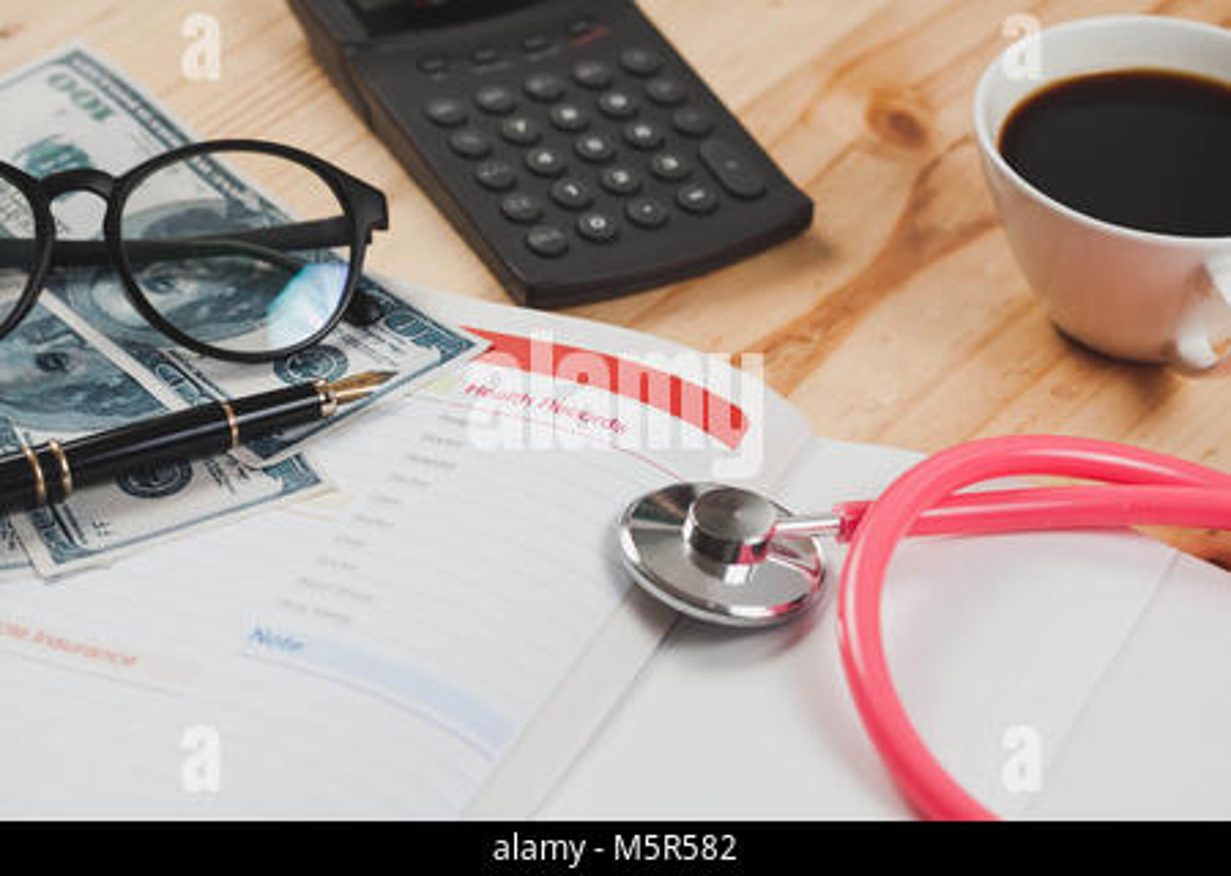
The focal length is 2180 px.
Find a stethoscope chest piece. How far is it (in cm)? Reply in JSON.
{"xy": [720, 557], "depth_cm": 43.0}
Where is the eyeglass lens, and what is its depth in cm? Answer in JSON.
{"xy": [239, 250], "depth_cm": 50.1}
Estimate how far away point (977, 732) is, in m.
0.413
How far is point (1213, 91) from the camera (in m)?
0.494
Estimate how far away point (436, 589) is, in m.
0.430
